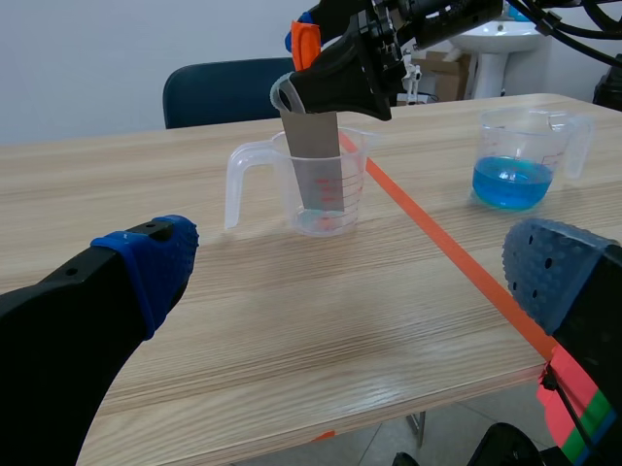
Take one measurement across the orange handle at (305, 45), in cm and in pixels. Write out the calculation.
Actual span: about 2.5 cm
Edge pixels: (290, 46), (319, 45)
Apparent span = sqrt((319 - 290)^2 + (46 - 45)^2) = 29 px
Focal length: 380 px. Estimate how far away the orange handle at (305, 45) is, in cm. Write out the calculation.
Depth = focal length * actual span / apparent span = 380 * 2.5 / 29 = 32.8 cm
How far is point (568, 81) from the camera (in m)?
2.32
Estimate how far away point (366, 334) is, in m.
0.27
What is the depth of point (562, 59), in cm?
228.1
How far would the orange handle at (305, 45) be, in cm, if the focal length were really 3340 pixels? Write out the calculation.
Depth = focal length * actual span / apparent span = 3340 * 2.5 / 29 = 287.9 cm
